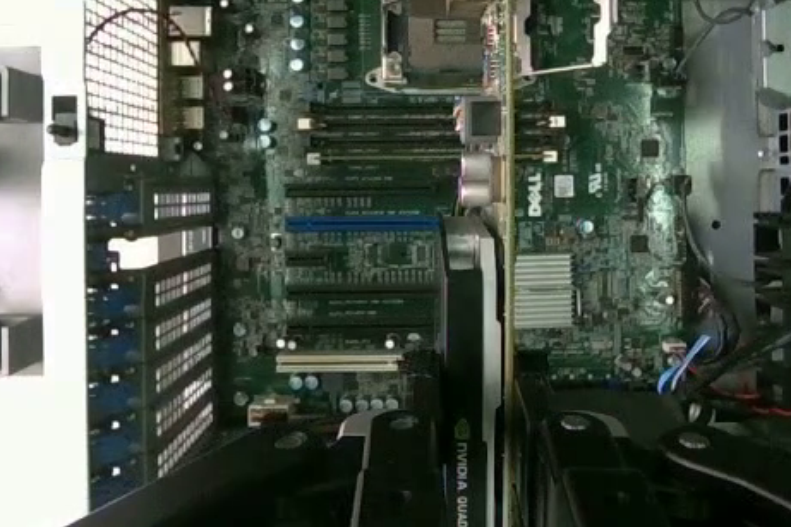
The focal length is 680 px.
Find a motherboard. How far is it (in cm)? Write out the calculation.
Pixel: (326, 110)
Opposite edges: (201, 159), (681, 138)
Apparent span = sqrt((681 - 201)**2 + (159 - 138)**2) = 480 px
True span ~ 29.4 cm
Distance from the camera = focal length * true span / apparent span = 680 * 29.4 / 480 = 41.6 cm
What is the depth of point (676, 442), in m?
0.101
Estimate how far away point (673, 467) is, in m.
0.097
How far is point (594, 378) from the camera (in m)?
0.411
